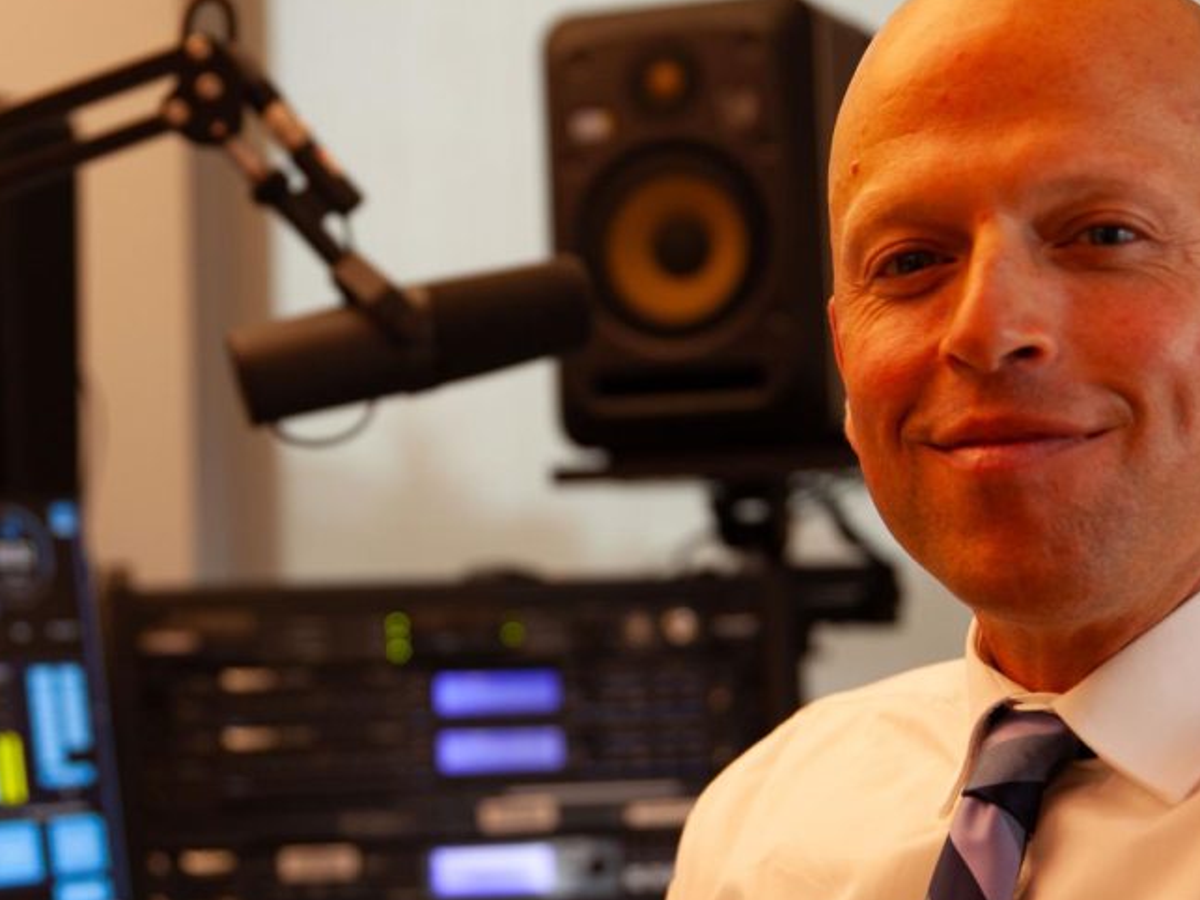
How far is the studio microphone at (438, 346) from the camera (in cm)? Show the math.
Opposite edges: (234, 381), (591, 295)
Physical span across the view ≈ 23.0 cm
Span in the image = √((591 − 234)² + (381 − 295)²) = 367 px
Focal length ≈ 2230 px
Depth = focal length × physical span ÷ span in the image = 2230 × 23.0 ÷ 367 = 139.8 cm
